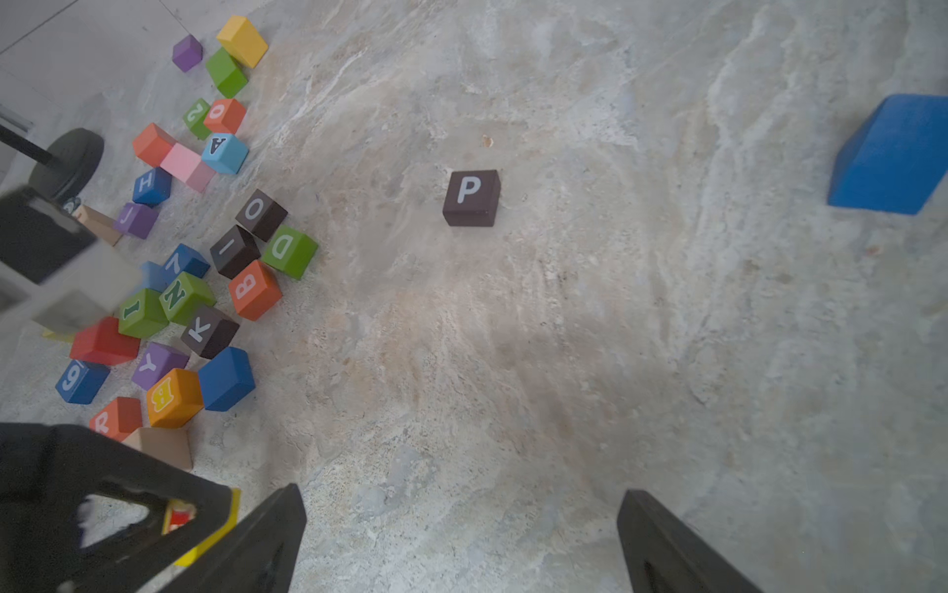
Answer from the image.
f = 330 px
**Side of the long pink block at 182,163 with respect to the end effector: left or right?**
I'm going with left.

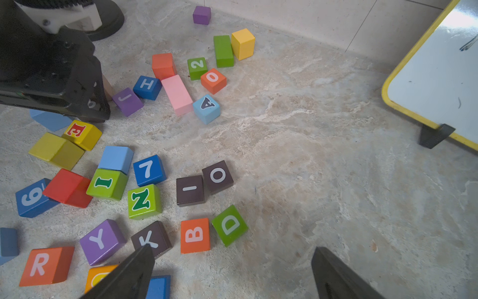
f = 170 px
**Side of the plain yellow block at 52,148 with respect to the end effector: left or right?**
I'm going with left.

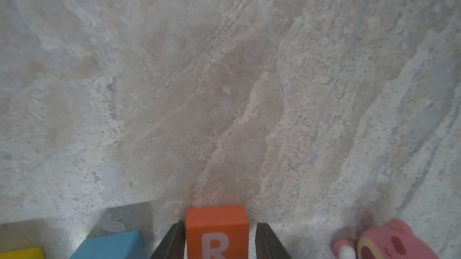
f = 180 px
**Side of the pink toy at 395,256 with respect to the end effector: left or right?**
I'm going with right.

